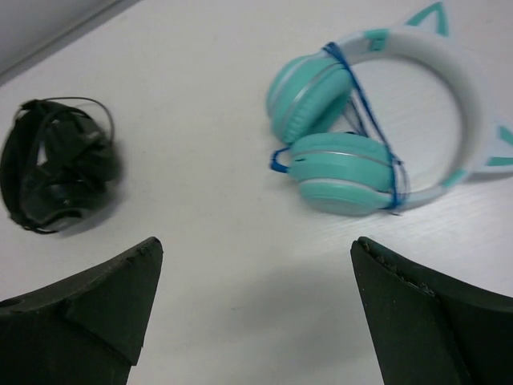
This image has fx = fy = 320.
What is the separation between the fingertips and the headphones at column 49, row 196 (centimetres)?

Measured from the fingertips, the headphones at column 49, row 196 is 27.7 centimetres away.

